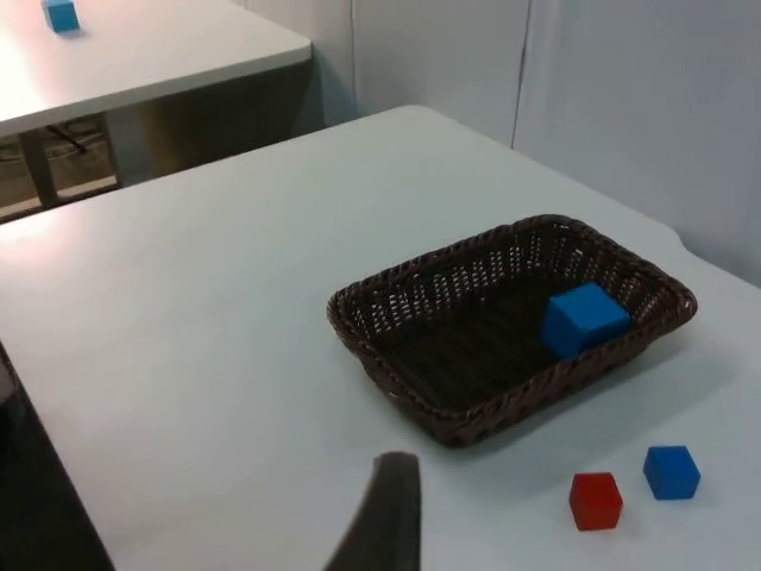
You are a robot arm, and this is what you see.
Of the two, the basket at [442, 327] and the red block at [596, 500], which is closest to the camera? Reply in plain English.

It looks like the red block is nearer.

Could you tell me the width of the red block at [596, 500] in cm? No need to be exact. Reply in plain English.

Probably around 4 cm.

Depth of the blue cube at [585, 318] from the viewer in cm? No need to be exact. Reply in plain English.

Looks like 62 cm.

